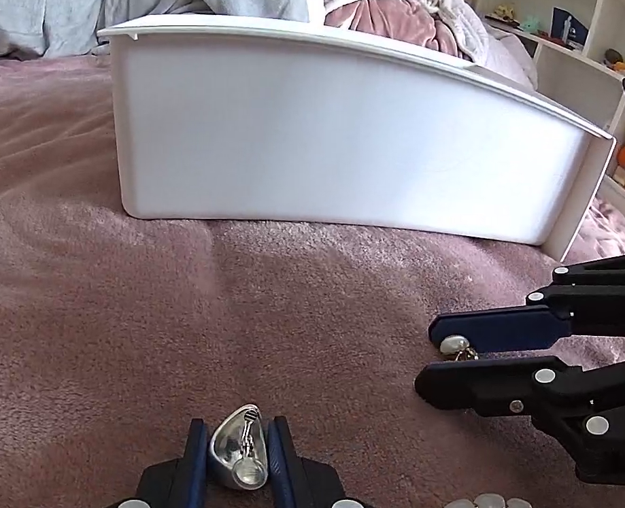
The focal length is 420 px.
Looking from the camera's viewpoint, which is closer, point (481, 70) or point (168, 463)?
point (168, 463)

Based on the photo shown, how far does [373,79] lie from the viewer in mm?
180

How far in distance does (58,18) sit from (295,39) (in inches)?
25.56

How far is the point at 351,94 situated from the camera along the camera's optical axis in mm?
184

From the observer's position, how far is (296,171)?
206mm

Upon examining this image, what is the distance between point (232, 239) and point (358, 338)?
8.2 cm

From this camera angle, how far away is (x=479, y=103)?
196mm

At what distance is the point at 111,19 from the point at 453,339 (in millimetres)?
723

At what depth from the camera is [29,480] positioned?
0.077 metres

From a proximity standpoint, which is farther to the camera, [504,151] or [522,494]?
[504,151]

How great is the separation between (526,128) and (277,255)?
0.160 meters

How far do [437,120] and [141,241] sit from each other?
156 millimetres

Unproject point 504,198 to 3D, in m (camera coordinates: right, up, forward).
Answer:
(0.121, 0.039, 0.242)

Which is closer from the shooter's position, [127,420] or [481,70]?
[127,420]

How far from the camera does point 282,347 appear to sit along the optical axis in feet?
0.476

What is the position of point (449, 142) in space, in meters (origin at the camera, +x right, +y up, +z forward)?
(0.074, 0.061, 0.210)

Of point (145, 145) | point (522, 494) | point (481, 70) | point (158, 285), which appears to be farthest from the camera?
point (481, 70)

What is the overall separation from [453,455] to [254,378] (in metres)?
0.071

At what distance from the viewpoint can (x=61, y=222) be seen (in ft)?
0.585

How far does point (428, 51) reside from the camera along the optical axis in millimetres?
338

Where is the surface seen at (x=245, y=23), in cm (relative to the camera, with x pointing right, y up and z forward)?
(-4.2, 18.4, 29.1)

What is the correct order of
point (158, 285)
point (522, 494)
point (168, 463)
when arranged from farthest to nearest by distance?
point (158, 285) > point (522, 494) > point (168, 463)

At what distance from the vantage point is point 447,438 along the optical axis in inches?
4.84
